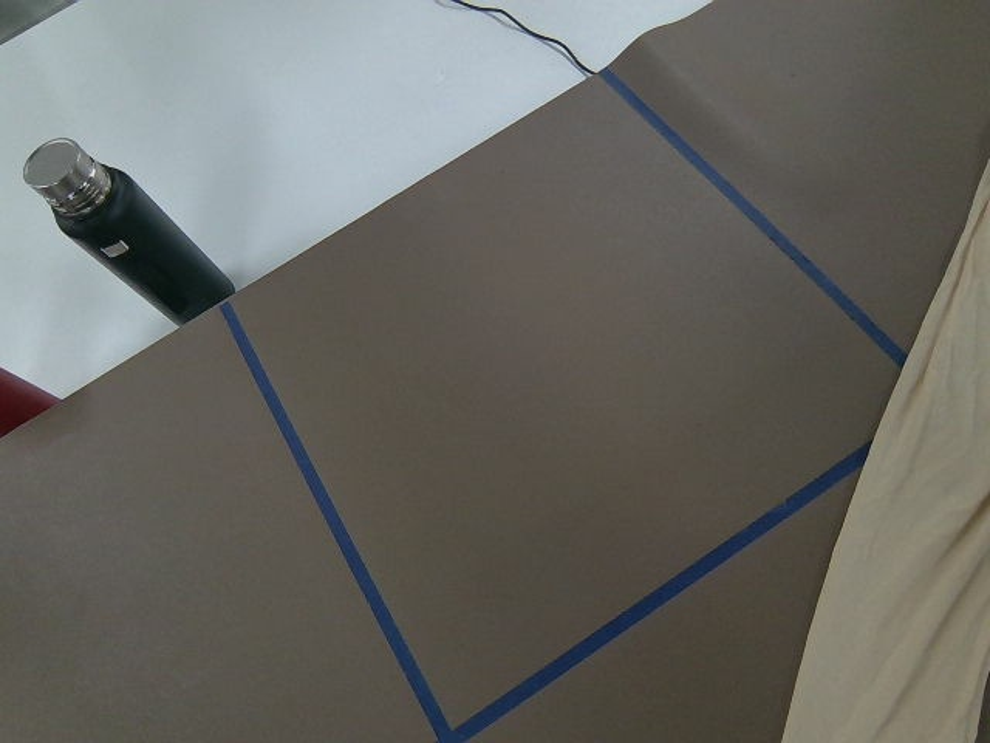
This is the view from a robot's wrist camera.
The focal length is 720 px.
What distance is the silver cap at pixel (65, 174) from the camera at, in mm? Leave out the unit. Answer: 556
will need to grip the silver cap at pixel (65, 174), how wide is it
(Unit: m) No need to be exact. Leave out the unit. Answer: 0.06
